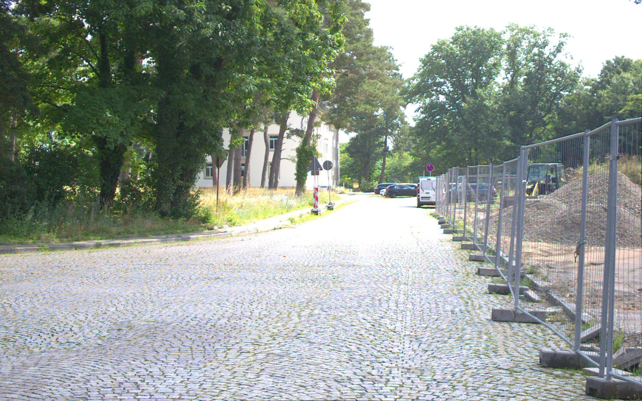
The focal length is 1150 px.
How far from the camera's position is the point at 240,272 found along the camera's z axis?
61.3ft

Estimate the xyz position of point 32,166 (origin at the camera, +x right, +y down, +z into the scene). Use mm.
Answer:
(-8333, -852, 33335)

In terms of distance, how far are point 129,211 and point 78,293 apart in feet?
73.4

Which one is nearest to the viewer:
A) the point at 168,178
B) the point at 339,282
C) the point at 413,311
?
the point at 413,311

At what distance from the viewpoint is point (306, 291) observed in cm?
1555

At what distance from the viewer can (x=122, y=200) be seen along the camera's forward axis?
37.7 meters

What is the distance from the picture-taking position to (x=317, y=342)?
10.8 metres

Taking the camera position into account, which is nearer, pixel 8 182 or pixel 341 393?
pixel 341 393

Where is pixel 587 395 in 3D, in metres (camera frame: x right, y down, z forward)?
(1.93, 1.42, 8.24)

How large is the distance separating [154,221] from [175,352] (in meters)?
25.1

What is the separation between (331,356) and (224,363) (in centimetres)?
113

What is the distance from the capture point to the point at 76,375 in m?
8.82

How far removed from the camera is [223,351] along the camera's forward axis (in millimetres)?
10214

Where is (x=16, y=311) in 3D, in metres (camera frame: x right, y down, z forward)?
(-3.54, 1.34, 13.43)

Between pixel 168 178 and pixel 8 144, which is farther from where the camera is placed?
pixel 168 178

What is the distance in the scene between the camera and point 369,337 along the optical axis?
439 inches

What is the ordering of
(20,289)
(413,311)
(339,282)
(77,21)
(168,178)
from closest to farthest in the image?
(413,311) → (20,289) → (339,282) → (77,21) → (168,178)

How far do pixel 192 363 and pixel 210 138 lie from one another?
27818 millimetres

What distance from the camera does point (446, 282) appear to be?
1799 centimetres

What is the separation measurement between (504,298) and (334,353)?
19.1ft

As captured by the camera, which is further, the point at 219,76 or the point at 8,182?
the point at 219,76

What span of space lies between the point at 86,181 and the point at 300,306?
907 inches

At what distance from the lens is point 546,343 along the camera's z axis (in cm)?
1105
